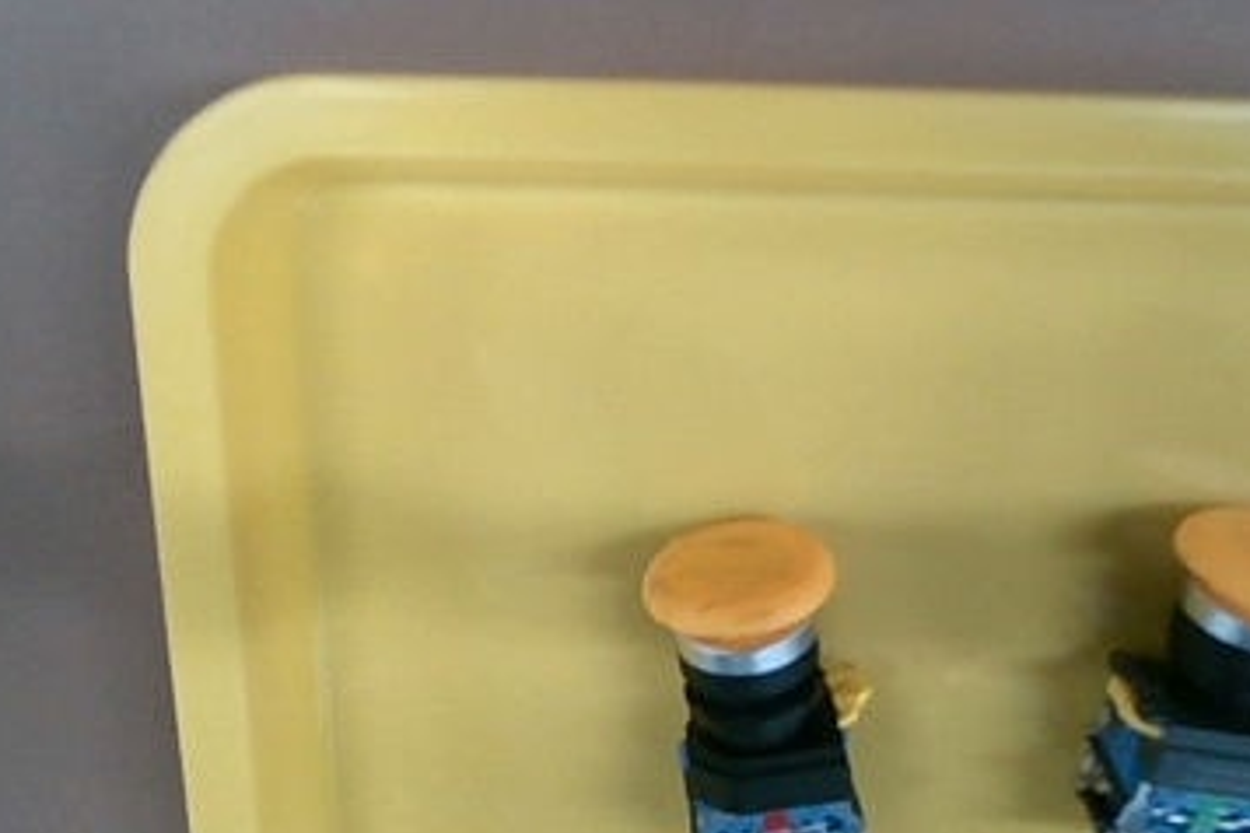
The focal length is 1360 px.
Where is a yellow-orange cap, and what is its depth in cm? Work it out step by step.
Pixel: (730, 586)
Opposite edges: (642, 584), (831, 584)
Size in pixels = 831 - 642 = 189 px
Physical size ≈ 3.8 cm
Distance from the camera = focal length * physical size / size in pixels = 1360 * 3.8 / 189 = 27.3 cm
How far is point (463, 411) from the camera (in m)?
0.285
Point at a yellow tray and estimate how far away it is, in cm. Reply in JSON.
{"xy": [481, 334], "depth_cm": 27.9}
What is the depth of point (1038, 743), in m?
0.315
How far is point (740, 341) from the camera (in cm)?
28.1
